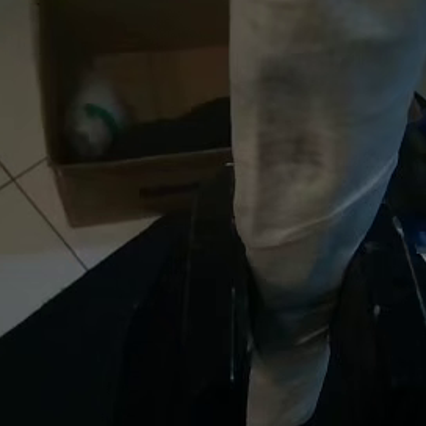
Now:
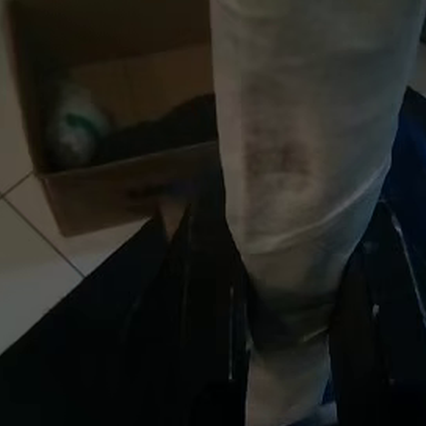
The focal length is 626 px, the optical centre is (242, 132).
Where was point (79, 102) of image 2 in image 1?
[99, 93]
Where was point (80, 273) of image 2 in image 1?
[84, 265]
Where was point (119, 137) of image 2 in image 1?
[136, 132]
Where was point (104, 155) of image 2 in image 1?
[119, 149]
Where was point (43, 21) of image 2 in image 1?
[71, 7]
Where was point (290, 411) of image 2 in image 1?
on the gripper
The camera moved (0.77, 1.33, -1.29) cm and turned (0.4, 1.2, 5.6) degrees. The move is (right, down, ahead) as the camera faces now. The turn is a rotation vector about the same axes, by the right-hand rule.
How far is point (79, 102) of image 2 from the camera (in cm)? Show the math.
In image 1: (99, 93)
Lens distortion: small
With the camera's turn undone = (99, 93) rotated by (-0.4, -1.2, -5.6) degrees = (82, 112)
Parallax in y = 112 - 102 = 10 px
Pixels from centre = 112 - 132 = -20 px
Depth = (focal length · move down - pixels from centre · move ahead) / parallax = (626 · 1.33 - (-20) · (-1.29)) / 10 = (832.58 - 25.8) / 10 = 806.78 / 10 = 80.7 cm
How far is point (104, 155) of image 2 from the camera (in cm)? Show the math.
In image 1: (119, 149)
Lens distortion: small
With the camera's turn undone = (119, 149) rotated by (-0.4, -1.2, -5.6) degrees = (108, 166)
Parallax in y = 166 - 155 = 11 px
Pixels from centre = 166 - 132 = 34 px
Depth = (focal length · move down - pixels from centre · move ahead) / parallax = (626 · 1.33 - 34 · (-1.29)) / 11 = (832.58 - (-43.86)) / 11 = 876.44 / 11 = 79.7 cm
